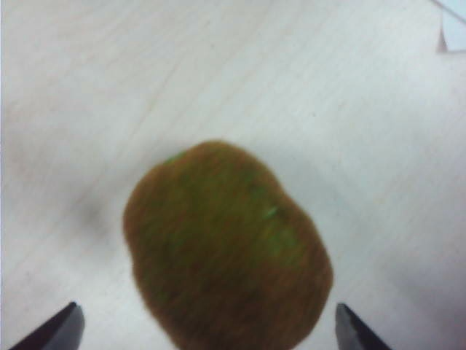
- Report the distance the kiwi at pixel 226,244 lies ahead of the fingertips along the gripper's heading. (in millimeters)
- 15 mm.
